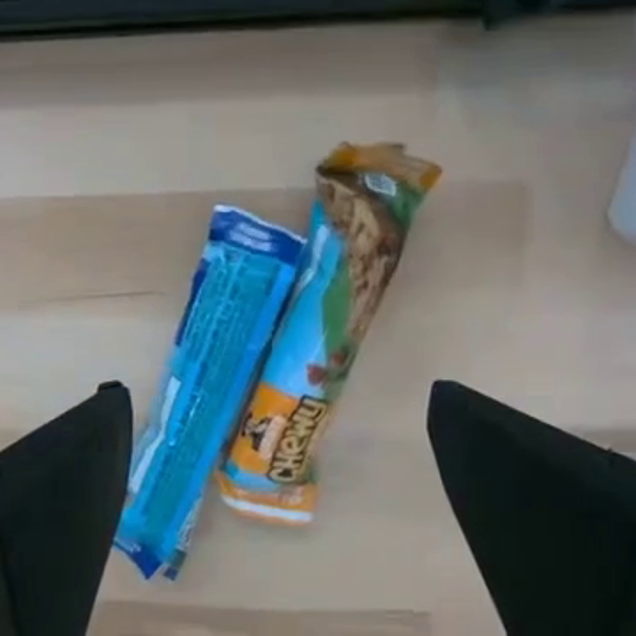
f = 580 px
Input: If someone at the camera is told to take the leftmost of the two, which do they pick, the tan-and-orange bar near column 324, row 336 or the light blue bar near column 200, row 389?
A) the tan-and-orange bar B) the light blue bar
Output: B
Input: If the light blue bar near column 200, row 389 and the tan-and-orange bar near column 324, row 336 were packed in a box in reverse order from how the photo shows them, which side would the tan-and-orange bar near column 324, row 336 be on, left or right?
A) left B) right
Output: A
